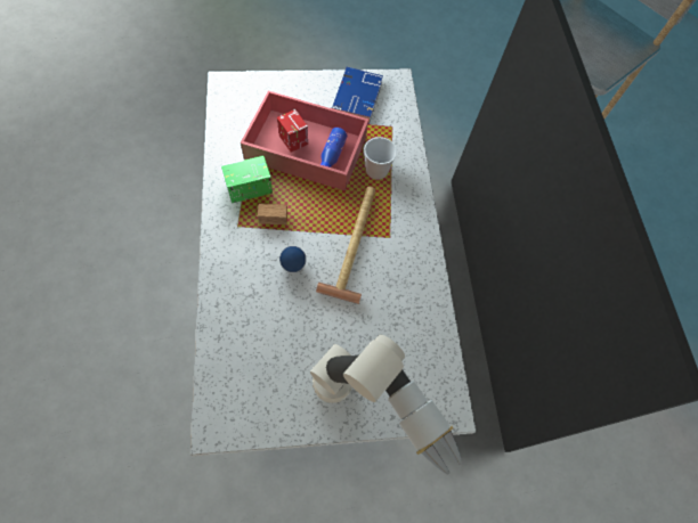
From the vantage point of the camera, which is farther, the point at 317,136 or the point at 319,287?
the point at 317,136

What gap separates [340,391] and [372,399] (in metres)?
0.310

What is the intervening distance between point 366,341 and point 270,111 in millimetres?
748

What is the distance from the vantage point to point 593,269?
115.2 centimetres

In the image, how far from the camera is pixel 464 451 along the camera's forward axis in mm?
1740

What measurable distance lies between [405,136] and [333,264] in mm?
472

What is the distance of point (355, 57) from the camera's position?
251.9 centimetres

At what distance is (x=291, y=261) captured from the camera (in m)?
1.230

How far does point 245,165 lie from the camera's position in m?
1.323

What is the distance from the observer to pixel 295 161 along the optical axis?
53.10 inches

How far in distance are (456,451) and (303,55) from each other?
2.114 meters

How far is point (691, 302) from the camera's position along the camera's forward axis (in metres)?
2.036

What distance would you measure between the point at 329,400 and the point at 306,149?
71.1 centimetres

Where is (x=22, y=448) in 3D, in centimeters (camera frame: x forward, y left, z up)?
(166.9, 107.3, -61.4)

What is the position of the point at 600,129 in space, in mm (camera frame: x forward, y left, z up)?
(1105, -548, 289)

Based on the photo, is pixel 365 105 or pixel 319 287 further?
pixel 365 105

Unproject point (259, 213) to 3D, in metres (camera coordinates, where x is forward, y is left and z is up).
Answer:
(1.306, 0.230, 0.123)

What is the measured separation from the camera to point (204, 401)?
1.135 meters

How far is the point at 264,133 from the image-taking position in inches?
57.63

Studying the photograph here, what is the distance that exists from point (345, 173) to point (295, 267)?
287 millimetres
